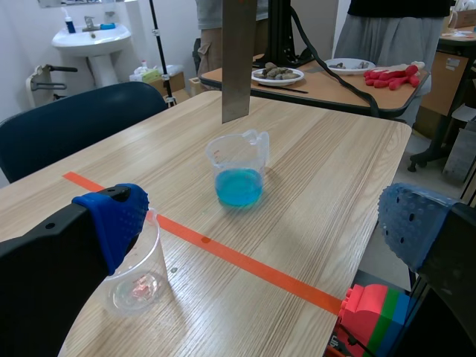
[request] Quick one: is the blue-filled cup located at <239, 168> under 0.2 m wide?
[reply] yep
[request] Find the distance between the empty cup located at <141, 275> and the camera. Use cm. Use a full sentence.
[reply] Looking through the camera, the empty cup located at <141, 275> is about 28.3 cm away.
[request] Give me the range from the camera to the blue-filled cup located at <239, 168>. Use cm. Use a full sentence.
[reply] From the lens, the blue-filled cup located at <239, 168> is about 41.7 cm away.
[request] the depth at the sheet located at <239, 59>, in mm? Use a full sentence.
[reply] In this image, the depth of the sheet located at <239, 59> is roughly 330 mm.
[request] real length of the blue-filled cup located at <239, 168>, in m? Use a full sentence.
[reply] From one end to the other, the blue-filled cup located at <239, 168> is roughly 0.116 m.
